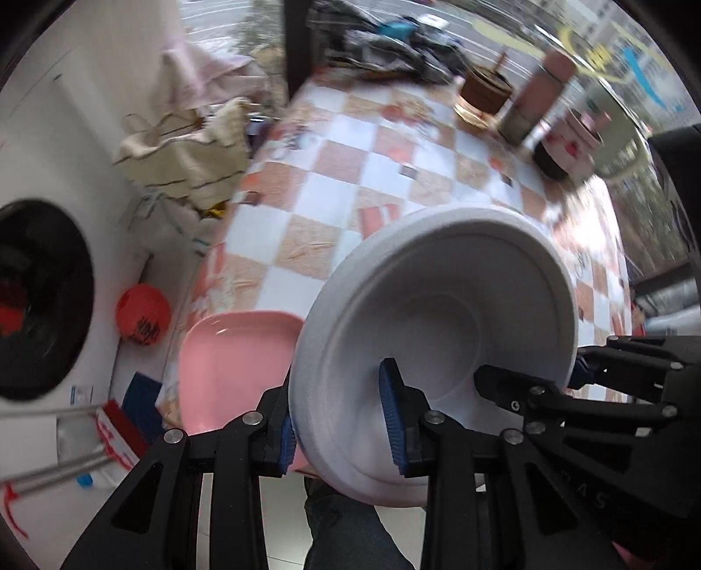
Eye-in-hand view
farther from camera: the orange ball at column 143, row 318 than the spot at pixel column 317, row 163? yes
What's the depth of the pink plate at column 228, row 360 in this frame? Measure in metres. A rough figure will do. 0.23 m or so.
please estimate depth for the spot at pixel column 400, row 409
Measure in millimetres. Its depth is about 85 mm.
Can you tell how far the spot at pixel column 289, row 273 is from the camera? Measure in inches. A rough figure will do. Roughly 11 in from the viewpoint.
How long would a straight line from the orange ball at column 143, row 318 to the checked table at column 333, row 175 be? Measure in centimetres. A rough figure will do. 66 cm
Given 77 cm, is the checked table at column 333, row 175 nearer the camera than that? yes
